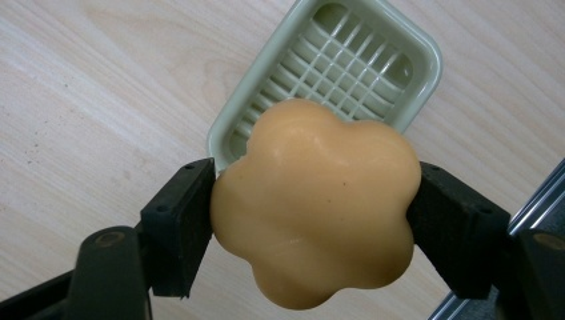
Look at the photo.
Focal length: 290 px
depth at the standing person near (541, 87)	Not in view
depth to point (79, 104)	18 centimeters
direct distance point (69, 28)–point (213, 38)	9 centimeters
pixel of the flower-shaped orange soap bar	(313, 206)
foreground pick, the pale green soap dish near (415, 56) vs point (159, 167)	The pale green soap dish near (415, 56)
